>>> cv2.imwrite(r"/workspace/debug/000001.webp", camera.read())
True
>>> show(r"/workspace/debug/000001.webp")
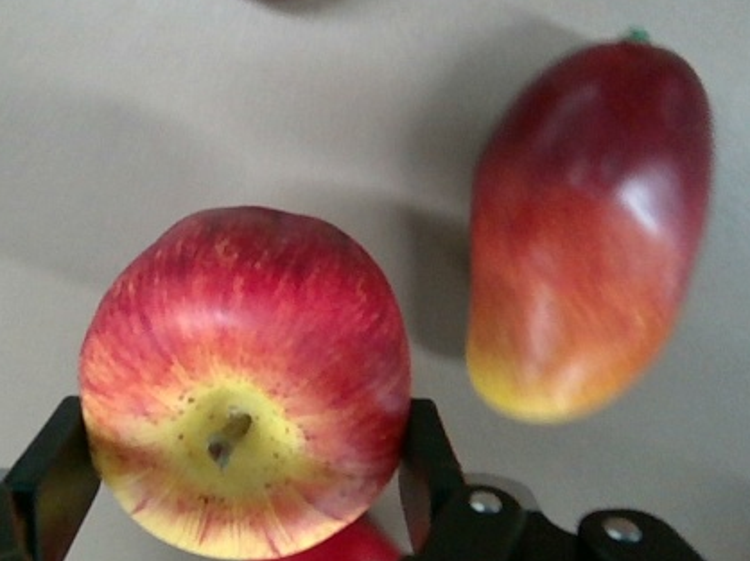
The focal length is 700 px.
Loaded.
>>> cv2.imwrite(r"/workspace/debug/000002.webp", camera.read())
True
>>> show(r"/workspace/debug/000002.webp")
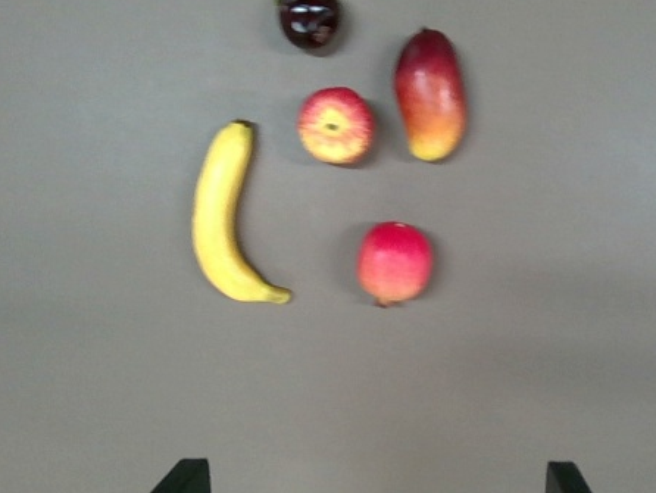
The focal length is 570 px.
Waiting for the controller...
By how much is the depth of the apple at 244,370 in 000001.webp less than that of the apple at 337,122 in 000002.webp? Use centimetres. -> 40.4 centimeters
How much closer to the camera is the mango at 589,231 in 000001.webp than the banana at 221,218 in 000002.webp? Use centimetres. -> 39.1 centimeters
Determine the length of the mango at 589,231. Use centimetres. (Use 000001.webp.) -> 11.3 centimeters
